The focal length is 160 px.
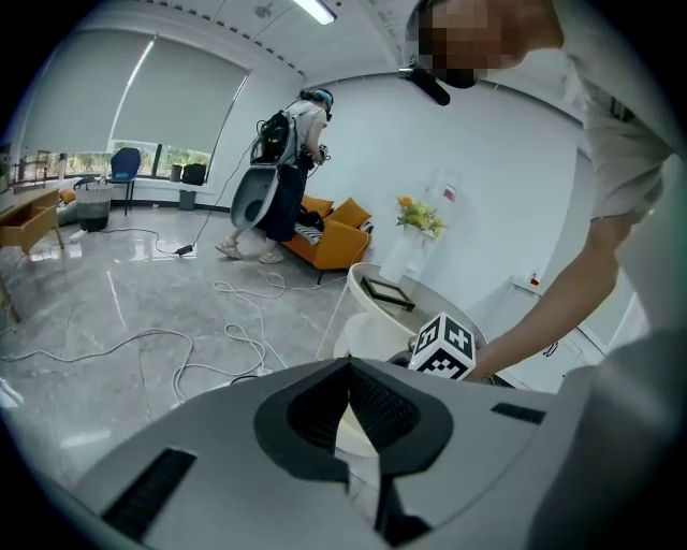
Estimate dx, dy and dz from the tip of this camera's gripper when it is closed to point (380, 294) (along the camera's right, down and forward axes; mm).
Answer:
(88, 0, 335)

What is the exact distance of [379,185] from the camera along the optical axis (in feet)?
5.204

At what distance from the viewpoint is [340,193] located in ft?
6.103

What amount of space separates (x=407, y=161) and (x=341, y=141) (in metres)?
0.977

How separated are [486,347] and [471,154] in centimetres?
175.8

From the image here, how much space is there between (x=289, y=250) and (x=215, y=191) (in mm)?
1919

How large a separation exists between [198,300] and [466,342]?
3.505 ft

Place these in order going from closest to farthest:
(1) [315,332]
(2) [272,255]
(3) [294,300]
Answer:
1. (1) [315,332]
2. (3) [294,300]
3. (2) [272,255]

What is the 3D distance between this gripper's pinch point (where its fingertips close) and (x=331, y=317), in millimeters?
964

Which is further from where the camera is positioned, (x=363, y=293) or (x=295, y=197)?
(x=295, y=197)

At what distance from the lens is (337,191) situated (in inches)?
74.08

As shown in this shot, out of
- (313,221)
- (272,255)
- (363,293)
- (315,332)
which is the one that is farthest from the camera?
(313,221)

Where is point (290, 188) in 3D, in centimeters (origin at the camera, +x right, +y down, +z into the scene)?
(-40.2, -63.0, 105.3)

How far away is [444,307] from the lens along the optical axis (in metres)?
0.667

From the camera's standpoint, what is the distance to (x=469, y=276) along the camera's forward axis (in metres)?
1.228

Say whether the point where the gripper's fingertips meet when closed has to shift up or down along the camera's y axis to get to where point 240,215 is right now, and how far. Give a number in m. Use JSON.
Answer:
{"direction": "up", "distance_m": 0.461}

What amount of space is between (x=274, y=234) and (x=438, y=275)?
1468 millimetres

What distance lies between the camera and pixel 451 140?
1.116 meters

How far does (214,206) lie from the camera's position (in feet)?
7.223

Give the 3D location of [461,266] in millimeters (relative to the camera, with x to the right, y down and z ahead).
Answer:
(1017, -78, 1261)

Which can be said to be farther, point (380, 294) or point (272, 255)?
point (272, 255)

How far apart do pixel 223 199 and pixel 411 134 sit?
9.732 ft

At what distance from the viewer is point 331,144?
6.075 ft

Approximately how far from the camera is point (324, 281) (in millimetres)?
1451

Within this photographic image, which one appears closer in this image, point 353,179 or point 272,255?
point 272,255

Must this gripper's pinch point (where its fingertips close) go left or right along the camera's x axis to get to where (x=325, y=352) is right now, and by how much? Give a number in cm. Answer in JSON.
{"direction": "left", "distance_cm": 10.9}

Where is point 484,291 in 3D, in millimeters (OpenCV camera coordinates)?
(1209, 139, 1162)
